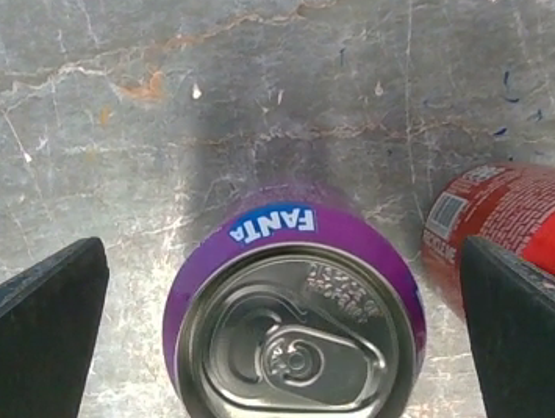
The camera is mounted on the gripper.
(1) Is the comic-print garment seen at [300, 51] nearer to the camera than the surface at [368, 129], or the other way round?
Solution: No comic-print garment visible
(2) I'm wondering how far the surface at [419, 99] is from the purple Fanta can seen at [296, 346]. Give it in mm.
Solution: Around 138 mm
